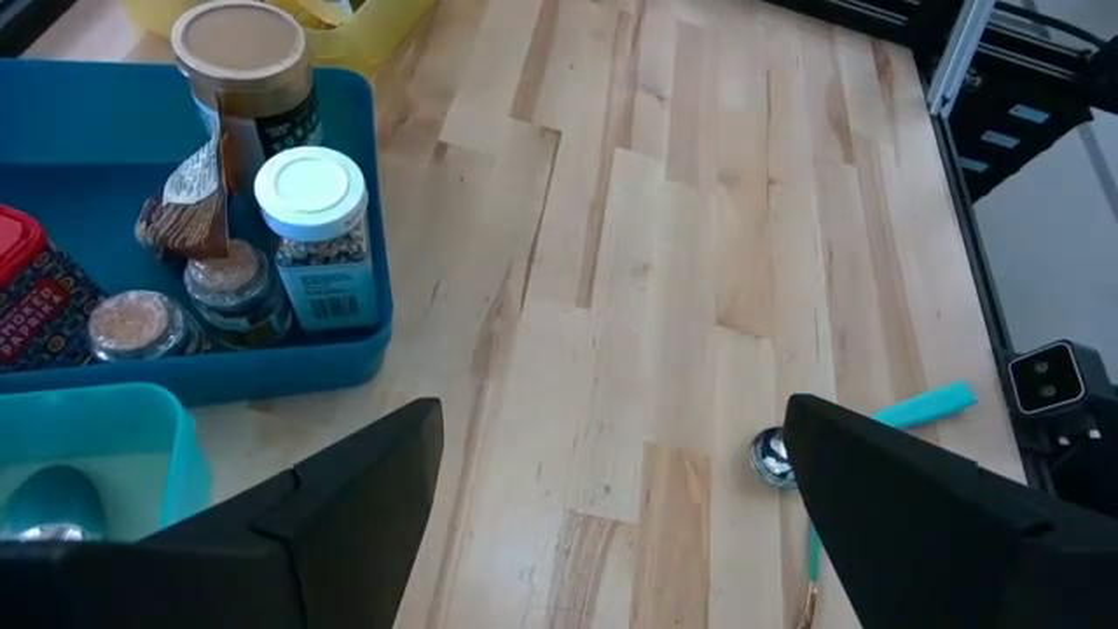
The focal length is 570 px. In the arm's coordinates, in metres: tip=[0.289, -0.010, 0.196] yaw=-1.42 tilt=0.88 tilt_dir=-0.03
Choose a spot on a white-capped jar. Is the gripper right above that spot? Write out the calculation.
White-capped jar: pixel (311, 194)
Where the gripper would land: (497, 552)
Offset right in the picture ≈ -0.099 m
Offset up in the picture ≈ 0.127 m
Picture right, in the arm's axes = (cos(yaw), sin(yaw)) = (cos(-1.42), sin(-1.42)) = (0.150, -0.989)
Picture up, in the arm's axes = (-sin(yaw), cos(yaw)) = (0.989, 0.150)
Move = offset right × picture right + offset up × picture up = -0.099 × (0.150, -0.989) + 0.127 × (0.989, 0.150) = (0.111, 0.117) m
Target = tip + move = (0.289, -0.010) + (0.111, 0.117) = (0.400, 0.107) m
Length of the move = √(0.111² + 0.117²) = 0.161 m
Lined up (within 0.02 m)? 0.161 ≥ 0.02, so no
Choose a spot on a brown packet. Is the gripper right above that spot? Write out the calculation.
Brown packet: pixel (184, 217)
Where the gripper would land: (497, 552)
Offset right in the picture ≈ -0.166 m
Offset up in the picture ≈ 0.138 m
Picture right, in the arm's axes = (cos(yaw), sin(yaw)) = (cos(-1.42), sin(-1.42)) = (0.150, -0.989)
Picture up, in the arm's axes = (-sin(yaw), cos(yaw)) = (0.989, 0.150)
Move = offset right × picture right + offset up × picture up = -0.166 × (0.150, -0.989) + 0.138 × (0.989, 0.150) = (0.112, 0.185) m
Target = tip + move = (0.289, -0.010) + (0.112, 0.185) = (0.401, 0.175) m
Length of the move = √(0.112² + 0.185²) = 0.216 m
Lined up (within 0.02 m)? 0.216 ≥ 0.02, so no
